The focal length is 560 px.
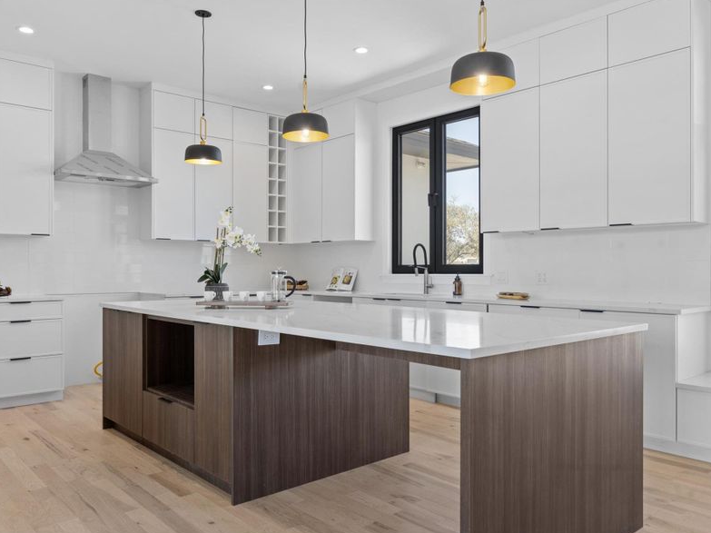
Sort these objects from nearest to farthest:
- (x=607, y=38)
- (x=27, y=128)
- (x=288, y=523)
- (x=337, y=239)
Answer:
(x=288, y=523) < (x=607, y=38) < (x=27, y=128) < (x=337, y=239)

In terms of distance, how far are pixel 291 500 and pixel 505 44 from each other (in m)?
3.72

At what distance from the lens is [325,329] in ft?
6.95

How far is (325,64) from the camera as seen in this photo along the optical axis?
507 cm

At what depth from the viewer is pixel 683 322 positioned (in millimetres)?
3448

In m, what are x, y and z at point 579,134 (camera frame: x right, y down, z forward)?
(1.61, -0.94, 4.06)

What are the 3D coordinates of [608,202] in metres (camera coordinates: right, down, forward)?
(1.74, -0.44, 3.90)

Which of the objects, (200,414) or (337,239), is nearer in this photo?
(200,414)

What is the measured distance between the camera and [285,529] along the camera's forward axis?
2.41 meters

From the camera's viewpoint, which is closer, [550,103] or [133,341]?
[133,341]

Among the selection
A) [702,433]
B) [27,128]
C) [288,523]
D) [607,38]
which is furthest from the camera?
[27,128]

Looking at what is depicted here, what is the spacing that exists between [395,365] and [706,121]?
258 centimetres

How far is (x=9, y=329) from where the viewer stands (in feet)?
14.7

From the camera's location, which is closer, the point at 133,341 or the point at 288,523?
the point at 288,523

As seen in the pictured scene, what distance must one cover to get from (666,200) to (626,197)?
9.8 inches

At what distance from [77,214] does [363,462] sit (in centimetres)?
391

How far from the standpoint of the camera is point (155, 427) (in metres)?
3.27

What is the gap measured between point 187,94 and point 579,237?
13.3 feet

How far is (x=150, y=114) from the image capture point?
557 centimetres

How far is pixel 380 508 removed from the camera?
2.65 m

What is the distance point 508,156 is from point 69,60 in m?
3.91

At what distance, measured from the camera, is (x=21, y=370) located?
4.55 metres

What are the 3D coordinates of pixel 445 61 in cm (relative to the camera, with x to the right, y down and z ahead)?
(79, -180, 495)
